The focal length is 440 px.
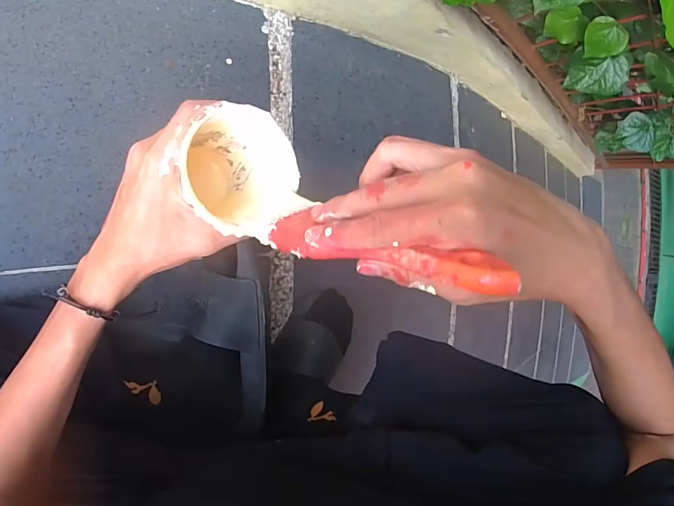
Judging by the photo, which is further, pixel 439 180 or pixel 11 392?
pixel 11 392

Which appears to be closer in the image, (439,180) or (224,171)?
(439,180)

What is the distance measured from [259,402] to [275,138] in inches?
12.66

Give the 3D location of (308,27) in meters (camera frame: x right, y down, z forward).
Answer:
(-0.029, -0.354, 0.623)

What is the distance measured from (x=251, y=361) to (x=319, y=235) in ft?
1.008

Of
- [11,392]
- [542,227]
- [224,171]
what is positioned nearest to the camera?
[542,227]

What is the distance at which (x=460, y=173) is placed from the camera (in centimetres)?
20.1

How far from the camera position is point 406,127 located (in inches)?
30.38

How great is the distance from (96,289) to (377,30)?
2.001 feet

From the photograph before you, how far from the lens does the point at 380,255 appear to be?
22.4 cm

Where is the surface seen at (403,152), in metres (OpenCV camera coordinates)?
(0.037, -0.054, 0.232)

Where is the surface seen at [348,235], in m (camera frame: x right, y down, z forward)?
(0.006, -0.009, 0.219)

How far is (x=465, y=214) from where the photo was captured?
19.1cm

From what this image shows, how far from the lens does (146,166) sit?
10.40 inches

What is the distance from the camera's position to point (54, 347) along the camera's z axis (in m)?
0.253

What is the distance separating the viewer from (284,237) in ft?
0.852

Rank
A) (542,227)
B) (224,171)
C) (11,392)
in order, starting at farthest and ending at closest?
(224,171) → (11,392) → (542,227)

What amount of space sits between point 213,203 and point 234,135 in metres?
0.069

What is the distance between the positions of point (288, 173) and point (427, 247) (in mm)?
146

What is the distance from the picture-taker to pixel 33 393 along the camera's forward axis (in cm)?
24.3

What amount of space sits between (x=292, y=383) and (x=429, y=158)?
0.424 m

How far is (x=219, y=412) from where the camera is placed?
0.483 metres
